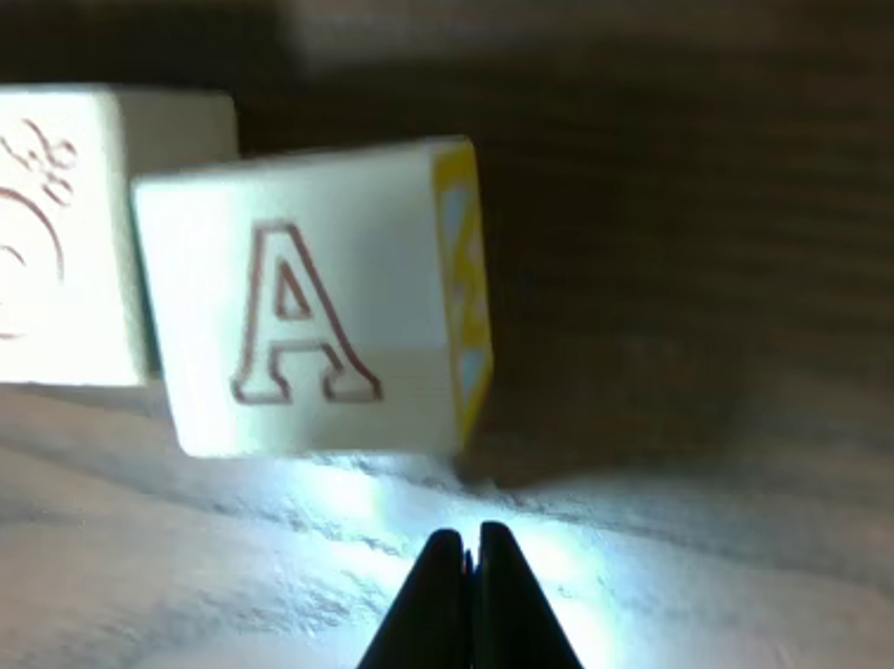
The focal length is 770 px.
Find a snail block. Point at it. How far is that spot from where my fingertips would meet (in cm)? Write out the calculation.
Where the fingertips would meet: at (454, 593), depth ≈ 9.5 cm
Snail block: at (3, 164), depth ≈ 7.6 cm
Forward = object depth - fingertip depth = 7.6 - 9.5 = -1.9 cm
Right of the fingertips ≈ -4.5 cm
Down from the fingertips ≈ -5.0 cm
Straight-line distance = sqrt(forward^2 + right^2 + down^2) = sqrt((-1.9)^2 + (-4.5)^2 + (-5.0)^2) = 7.0 cm
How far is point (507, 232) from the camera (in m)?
0.100
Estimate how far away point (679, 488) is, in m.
0.104
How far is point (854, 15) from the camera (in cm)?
8.7
